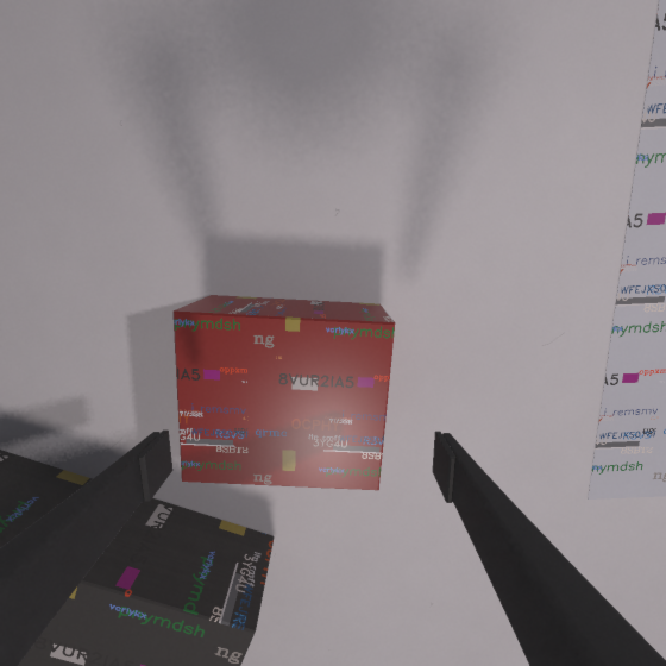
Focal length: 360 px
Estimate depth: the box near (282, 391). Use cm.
14.7
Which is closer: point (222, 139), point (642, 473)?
point (222, 139)
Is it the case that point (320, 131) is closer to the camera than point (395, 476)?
Yes.
